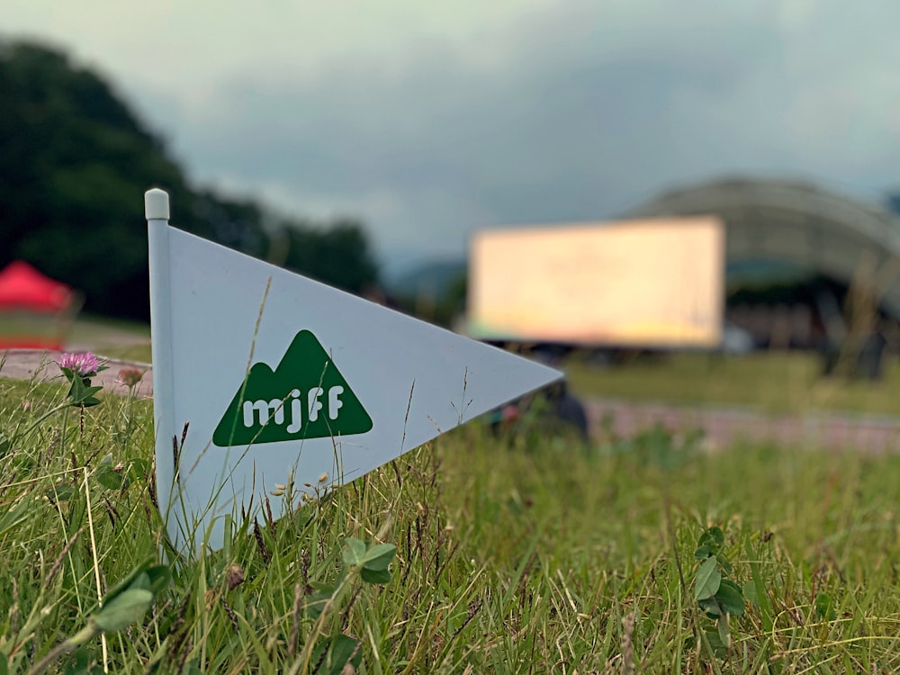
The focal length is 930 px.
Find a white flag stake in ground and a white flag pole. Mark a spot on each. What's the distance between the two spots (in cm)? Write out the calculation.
White flag stake in ground: pixel (292, 380), depth ~ 64.2 cm
White flag pole: pixel (160, 339), depth ~ 60.8 cm
Offset in the image plane ~ 8.5 cm
Depth offset = 64.2 - 60.8 = 3.4 cm
Distance = sqrt(offset in the image plane**2 + depth offset**2) = sqrt(8.5**2 + 3.4**2) = 9.2 cm
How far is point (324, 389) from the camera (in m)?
0.651
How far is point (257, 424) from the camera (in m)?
0.633
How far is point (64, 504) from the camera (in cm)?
60.8
